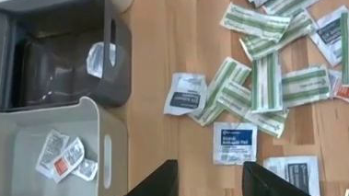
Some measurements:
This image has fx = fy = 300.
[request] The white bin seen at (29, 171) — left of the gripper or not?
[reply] Yes.
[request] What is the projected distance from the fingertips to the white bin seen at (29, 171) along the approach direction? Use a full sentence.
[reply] To be level with the white bin seen at (29, 171), the gripper must still advance 26.7 cm.
